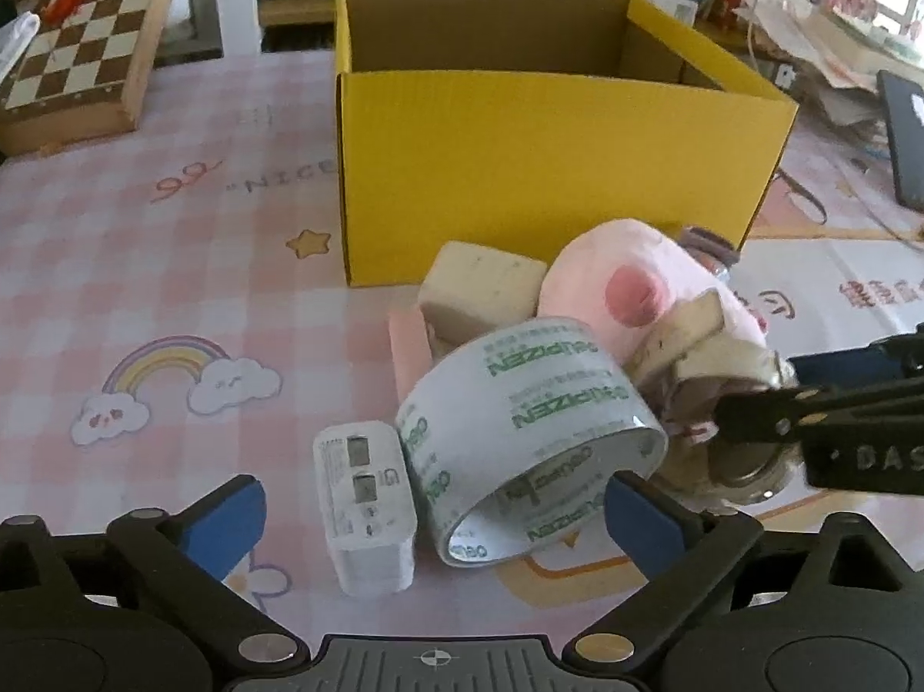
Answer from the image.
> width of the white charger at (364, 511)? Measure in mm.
28 mm.
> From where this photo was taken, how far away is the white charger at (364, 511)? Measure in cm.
16.1 cm.
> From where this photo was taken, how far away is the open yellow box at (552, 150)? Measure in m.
0.250 m.
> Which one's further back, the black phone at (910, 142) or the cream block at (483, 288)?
The black phone.
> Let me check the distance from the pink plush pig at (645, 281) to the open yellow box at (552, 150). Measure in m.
0.089 m.
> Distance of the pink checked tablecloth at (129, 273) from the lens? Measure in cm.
29.7 cm.
